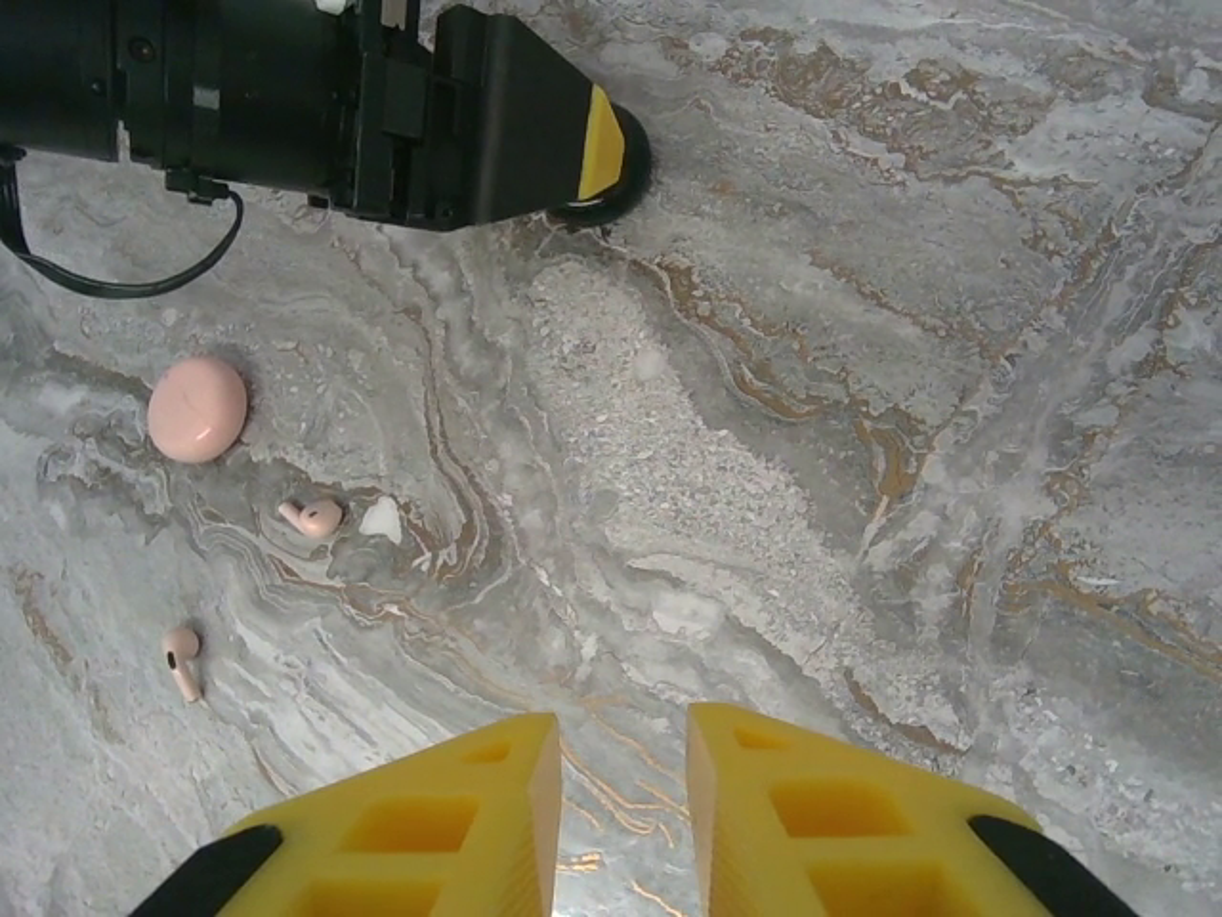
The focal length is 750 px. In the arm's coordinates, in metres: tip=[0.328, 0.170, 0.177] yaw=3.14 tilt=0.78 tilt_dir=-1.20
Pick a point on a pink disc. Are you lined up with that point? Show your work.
Pink disc: at (197, 405)
Where the gripper would land, going straight down: (794, 695)
Offset right in the image: about -0.247 m
Offset up in the image: about 0.125 m
Image right, in the arm's axes = (cos(yaw), sin(yaw)) = (cos(3.14), sin(3.14)) = (-1.000, 0.002)
Image up, in the arm's axes = (-sin(yaw), cos(yaw)) = (-0.002, -1.000)
Move = offset right * image right + offset up * image up = -0.247 * (-1.000, 0.002) + 0.125 * (-0.002, -1.000) = (0.247, -0.125) m
New position = tip + move = (0.328, 0.170) + (0.247, -0.125) = (0.575, 0.045) m
Distance to move = sqrt(0.247^2 + (-0.125)^2) = 0.277 m
Lined up (within 0.02 m)? 0.277 >= 0.02, so no
